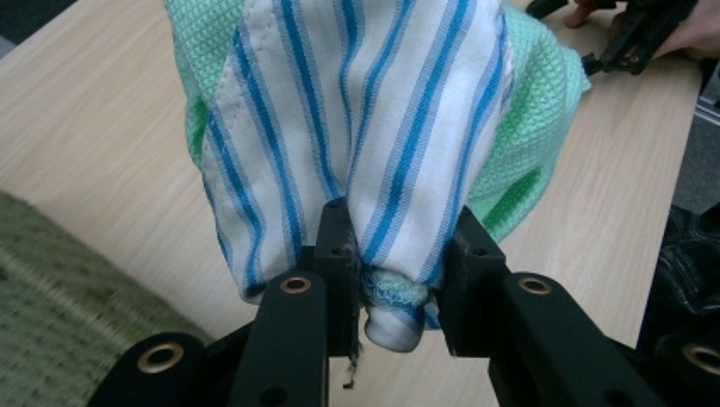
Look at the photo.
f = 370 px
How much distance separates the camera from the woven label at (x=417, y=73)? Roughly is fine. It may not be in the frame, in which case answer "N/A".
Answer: N/A
